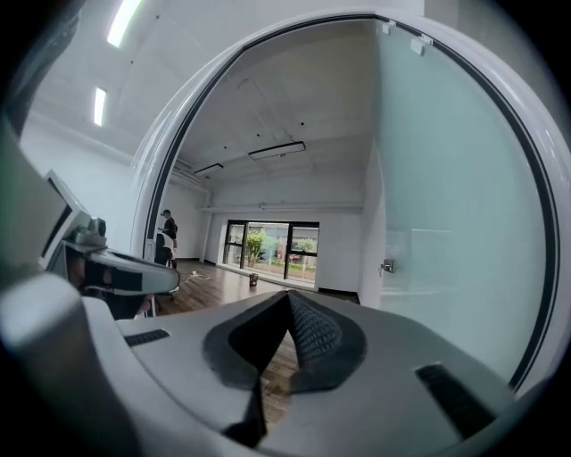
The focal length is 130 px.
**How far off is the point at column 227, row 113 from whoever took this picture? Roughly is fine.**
209 centimeters

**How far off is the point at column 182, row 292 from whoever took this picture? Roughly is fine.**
197 centimeters

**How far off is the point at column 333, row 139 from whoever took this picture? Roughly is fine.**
243 centimeters

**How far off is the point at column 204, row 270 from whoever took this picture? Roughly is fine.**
381 centimeters

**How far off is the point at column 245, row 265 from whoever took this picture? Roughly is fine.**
455 centimeters

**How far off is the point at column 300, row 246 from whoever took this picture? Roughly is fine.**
378 centimeters

